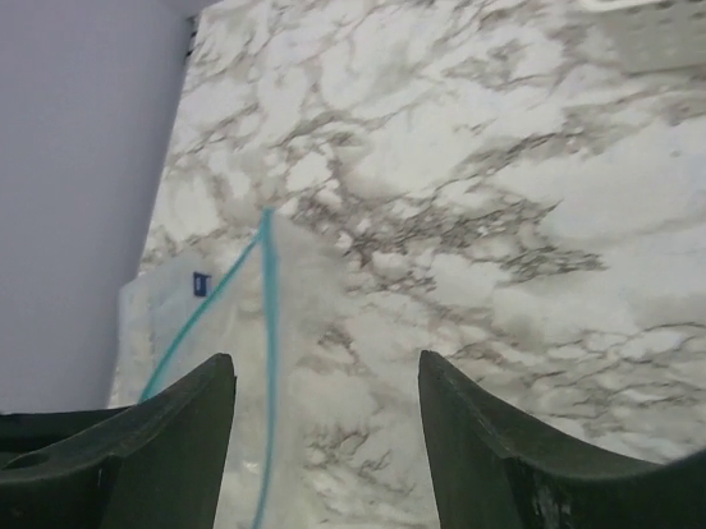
With respect to the fingers, the white perforated basket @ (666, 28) is located on the right.
Depth-wise, along the approach, the white perforated basket lies in front of the fingers by 225 millimeters.
